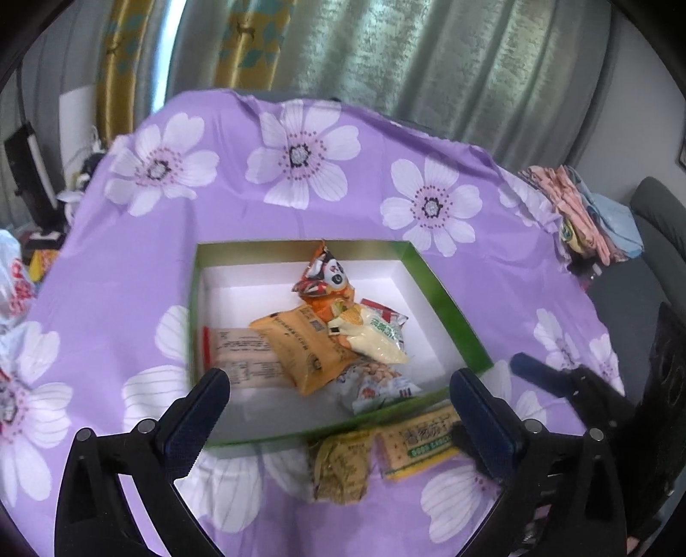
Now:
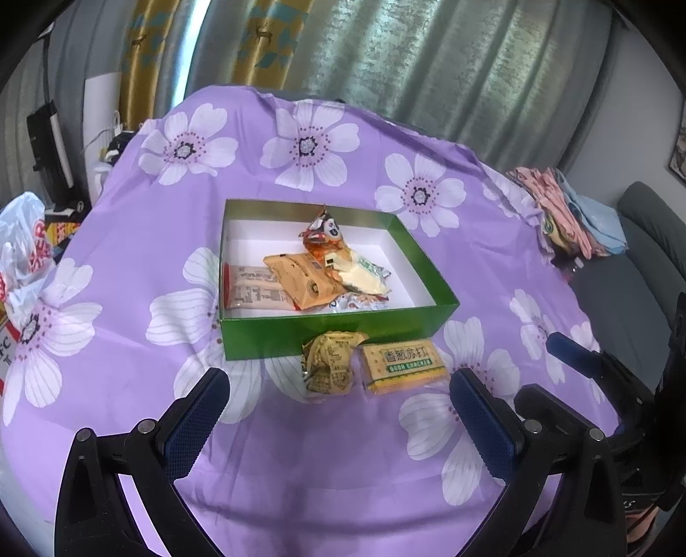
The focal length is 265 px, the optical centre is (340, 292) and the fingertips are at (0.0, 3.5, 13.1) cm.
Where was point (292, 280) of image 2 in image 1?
[288, 353]
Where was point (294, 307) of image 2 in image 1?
[293, 385]
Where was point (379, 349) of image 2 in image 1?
[398, 430]
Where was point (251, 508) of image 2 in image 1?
out of view
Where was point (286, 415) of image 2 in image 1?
[293, 519]
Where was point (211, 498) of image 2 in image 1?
out of view
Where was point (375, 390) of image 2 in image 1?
[395, 478]
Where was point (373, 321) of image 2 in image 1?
[393, 412]
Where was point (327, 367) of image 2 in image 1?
[339, 484]
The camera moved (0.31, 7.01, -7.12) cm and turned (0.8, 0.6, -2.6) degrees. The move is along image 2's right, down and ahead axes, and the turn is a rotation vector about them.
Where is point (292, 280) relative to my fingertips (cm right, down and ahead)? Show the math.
Same point in image 1: (288, 353)
Lens distortion: small
With the camera's turn undone = (288, 353) rotated by (-0.8, -0.6, 2.6) degrees = (282, 355)
Shift in y = 355 - 280 = 75 px
Pixels from centre = 355 - 292 = 63 px
Depth = (focal length · move down - pixels from centre · move ahead) / shift = (265 · 7.01 - 63 · (-7.12)) / 75 = (1857.65 - (-448.56)) / 75 = 2306.21 / 75 = 30.7 cm
Right of the camera = (x - centre x) · depth / focal length = (292 - 340) · 30.7 / 265 = -5.6 cm
Down from the camera = (y - centre y) · depth / focal length = (280 - 292) · 30.7 / 265 = -1.4 cm
From the fingertips = (right, down, depth) - fingertips = (-5.6, -1.4, 30.7) - (0.0, 3.5, 13.1) = (-5.6, -4.9, 17.6) cm
If I closed now, would that point be between the fingertips? no
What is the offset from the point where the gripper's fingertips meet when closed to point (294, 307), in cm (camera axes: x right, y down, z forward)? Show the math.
Same point in image 1: (293, 385)
Lens distortion: small
With the camera's turn undone = (293, 385) rotated by (-0.8, -0.6, 2.6) degrees = (286, 387)
Shift in y = 387 - 307 = 80 px
Pixels from centre = 387 - 292 = 95 px
Depth = (focal length · move down - pixels from centre · move ahead) / shift = (265 · 7.01 - 95 · (-7.12)) / 80 = (1857.65 - (-676.4)) / 80 = 2534.05 / 80 = 31.7 cm
Right of the camera = (x - centre x) · depth / focal length = (294 - 340) · 31.7 / 265 = -5.5 cm
Down from the camera = (y - centre y) · depth / focal length = (307 - 292) · 31.7 / 265 = 1.8 cm
From the fingertips = (right, down, depth) - fingertips = (-5.5, 1.8, 31.7) - (0.0, 3.5, 13.1) = (-5.5, -1.7, 18.6) cm
If I closed now, would that point be between the fingertips? no
